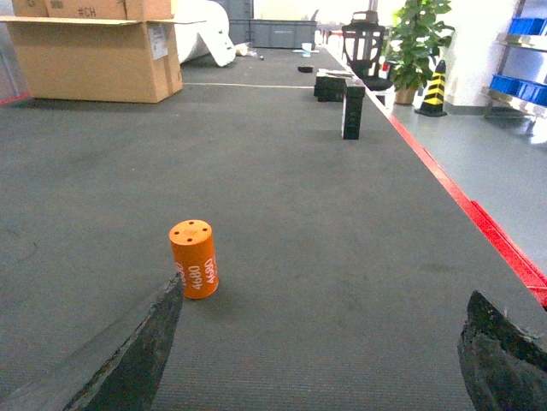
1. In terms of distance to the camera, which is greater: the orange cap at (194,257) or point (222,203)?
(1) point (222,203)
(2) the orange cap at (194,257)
(1)
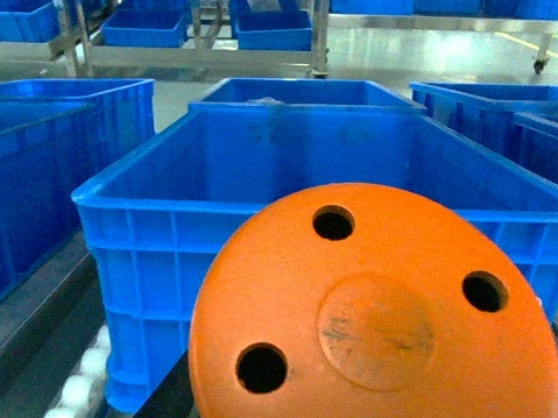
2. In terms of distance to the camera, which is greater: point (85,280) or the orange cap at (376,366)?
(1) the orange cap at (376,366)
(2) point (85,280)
(2)
